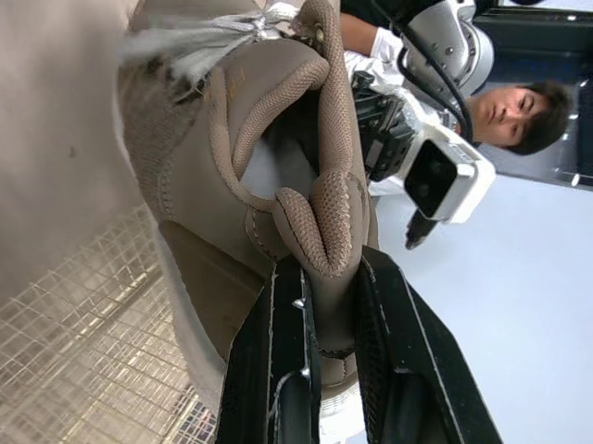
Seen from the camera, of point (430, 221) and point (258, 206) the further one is point (430, 221).
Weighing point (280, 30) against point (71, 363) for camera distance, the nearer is point (280, 30).
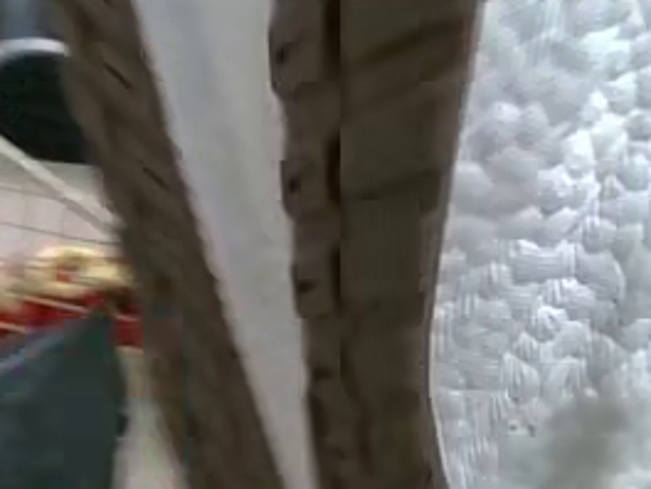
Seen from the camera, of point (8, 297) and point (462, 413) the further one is point (8, 297).
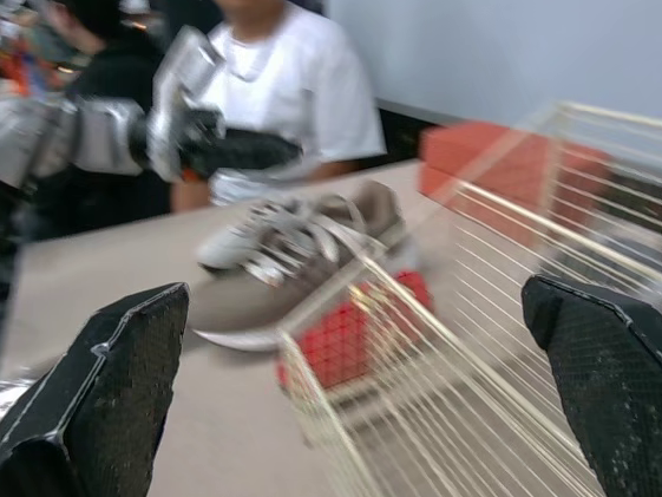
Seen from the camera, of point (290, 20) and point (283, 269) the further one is point (290, 20).
